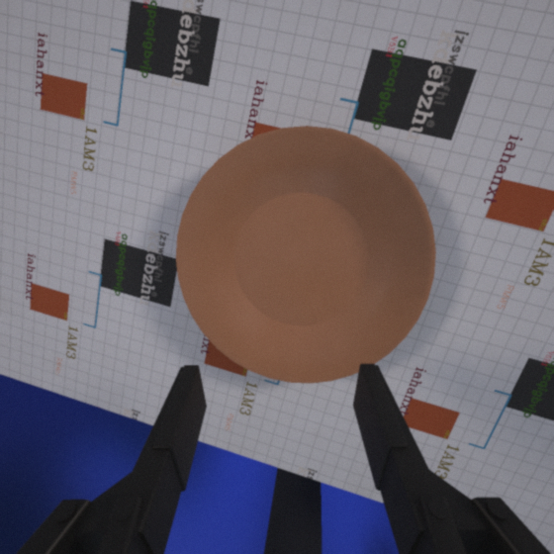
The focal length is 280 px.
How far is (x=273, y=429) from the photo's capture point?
0.261 m

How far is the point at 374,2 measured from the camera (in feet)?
0.614

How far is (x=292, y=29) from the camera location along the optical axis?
0.646 ft

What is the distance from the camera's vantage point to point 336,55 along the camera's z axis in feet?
0.643

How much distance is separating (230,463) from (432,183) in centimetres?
154.0

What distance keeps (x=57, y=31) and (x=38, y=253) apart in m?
0.183

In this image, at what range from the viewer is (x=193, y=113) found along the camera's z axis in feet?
0.711

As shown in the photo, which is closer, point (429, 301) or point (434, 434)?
point (429, 301)

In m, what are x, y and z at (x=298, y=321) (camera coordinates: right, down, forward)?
(0.018, 0.037, 0.233)

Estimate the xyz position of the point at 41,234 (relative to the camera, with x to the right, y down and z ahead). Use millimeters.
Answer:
(-216, -38, 256)

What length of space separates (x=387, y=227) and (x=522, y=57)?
135mm

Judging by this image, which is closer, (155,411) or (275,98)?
(275,98)

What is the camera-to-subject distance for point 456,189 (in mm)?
202

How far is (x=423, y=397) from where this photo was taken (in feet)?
0.771

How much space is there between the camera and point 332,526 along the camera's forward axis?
1340 millimetres

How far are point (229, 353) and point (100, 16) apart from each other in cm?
27.8

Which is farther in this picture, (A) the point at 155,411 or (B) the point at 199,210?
(A) the point at 155,411
